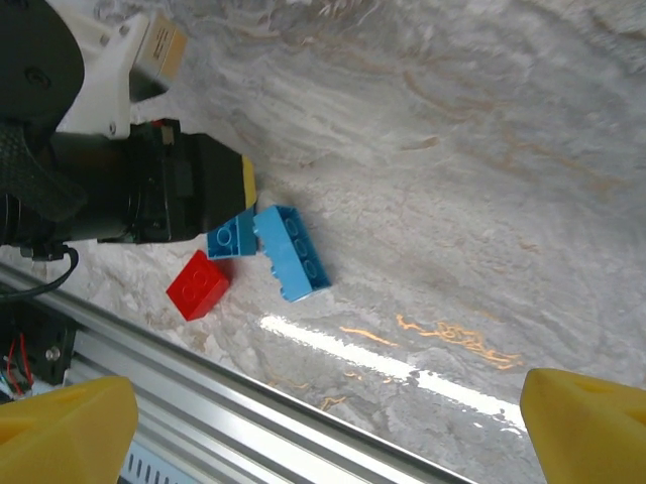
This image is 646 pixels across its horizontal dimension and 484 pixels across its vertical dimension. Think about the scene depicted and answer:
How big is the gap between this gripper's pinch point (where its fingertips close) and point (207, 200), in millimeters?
167

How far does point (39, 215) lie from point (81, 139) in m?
0.042

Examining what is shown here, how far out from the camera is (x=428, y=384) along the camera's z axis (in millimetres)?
251

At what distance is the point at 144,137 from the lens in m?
0.200

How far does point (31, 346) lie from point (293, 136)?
351 millimetres

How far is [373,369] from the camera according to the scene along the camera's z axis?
266 mm

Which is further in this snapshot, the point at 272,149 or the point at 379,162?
the point at 272,149

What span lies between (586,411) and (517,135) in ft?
0.639

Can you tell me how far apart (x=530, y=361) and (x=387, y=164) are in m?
0.148

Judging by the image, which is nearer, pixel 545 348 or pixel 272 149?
pixel 545 348

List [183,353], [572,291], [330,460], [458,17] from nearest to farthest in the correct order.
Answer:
1. [572,291]
2. [458,17]
3. [330,460]
4. [183,353]

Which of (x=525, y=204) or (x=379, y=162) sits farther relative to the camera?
(x=379, y=162)

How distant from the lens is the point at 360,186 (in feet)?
0.882

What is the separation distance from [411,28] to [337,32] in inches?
2.06

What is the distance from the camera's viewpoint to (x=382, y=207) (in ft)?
0.863

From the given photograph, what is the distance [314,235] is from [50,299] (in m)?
0.307

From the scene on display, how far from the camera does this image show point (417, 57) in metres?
0.253

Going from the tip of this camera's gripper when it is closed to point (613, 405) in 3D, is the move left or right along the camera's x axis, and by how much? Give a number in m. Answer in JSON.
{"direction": "right", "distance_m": 0.051}

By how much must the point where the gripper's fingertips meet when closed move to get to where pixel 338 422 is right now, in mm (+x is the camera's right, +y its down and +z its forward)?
(9, 93, 185)

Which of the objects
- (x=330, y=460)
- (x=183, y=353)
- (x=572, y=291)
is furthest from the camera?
(x=183, y=353)

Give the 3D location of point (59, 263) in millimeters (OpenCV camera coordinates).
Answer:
(-271, 22, 399)

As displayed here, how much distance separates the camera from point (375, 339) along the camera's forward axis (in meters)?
0.265

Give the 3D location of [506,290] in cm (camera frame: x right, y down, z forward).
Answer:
(10.8, 2.9, 23.3)

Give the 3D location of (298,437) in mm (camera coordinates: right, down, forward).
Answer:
(-20, 146, 293)

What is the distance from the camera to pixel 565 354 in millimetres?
221

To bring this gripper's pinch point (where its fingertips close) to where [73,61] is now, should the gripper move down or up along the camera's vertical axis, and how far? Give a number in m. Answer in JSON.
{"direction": "up", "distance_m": 0.092}

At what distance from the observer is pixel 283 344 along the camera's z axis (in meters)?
0.294
